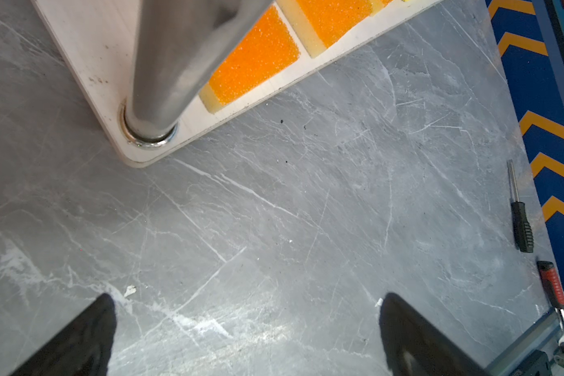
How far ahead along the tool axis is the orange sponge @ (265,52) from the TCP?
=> 0.118 m or so.
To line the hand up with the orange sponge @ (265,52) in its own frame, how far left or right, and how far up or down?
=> Move 0.009 m to the right and 0.064 m up.
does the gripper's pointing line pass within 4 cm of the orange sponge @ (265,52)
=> no
